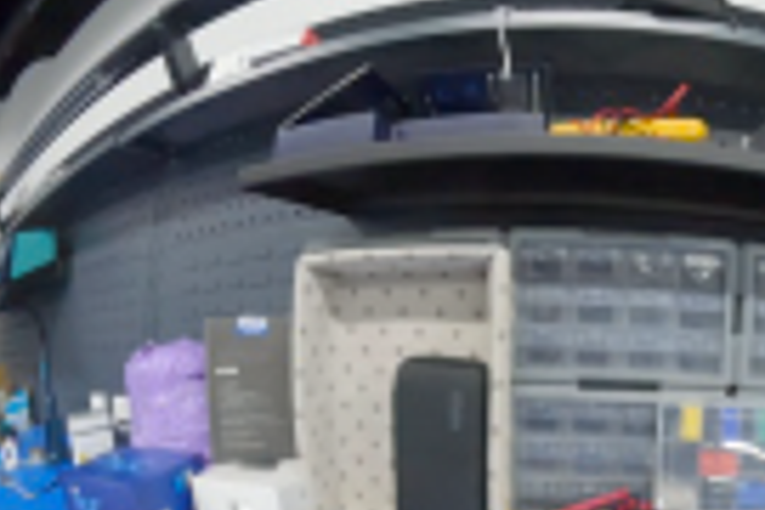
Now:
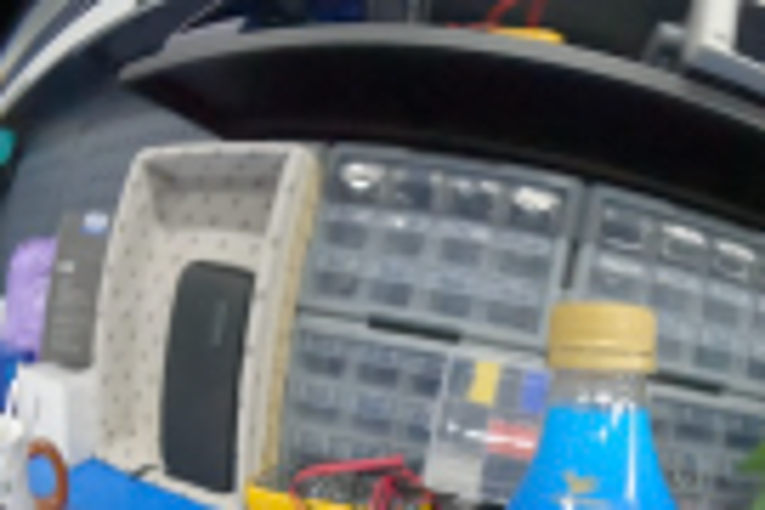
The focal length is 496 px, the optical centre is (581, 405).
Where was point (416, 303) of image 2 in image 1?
[616, 363]
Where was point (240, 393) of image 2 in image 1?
[488, 465]
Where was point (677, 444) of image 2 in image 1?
out of view
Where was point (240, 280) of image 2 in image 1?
[472, 371]
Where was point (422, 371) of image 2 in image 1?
[630, 418]
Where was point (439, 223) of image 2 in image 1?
[626, 294]
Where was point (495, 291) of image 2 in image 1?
[682, 344]
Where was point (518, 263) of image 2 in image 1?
[696, 319]
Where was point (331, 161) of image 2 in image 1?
[513, 248]
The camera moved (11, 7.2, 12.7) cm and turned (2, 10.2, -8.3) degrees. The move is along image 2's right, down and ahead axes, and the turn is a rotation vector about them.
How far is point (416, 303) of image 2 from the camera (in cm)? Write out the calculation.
Same point in image 1: (616, 363)
Lens distortion: too large to triangulate
Depth by eye ≈ 47.7 cm
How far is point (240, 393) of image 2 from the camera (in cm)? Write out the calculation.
Same point in image 1: (488, 465)
Lens distortion: too large to triangulate
Depth by eye ≈ 37.7 cm
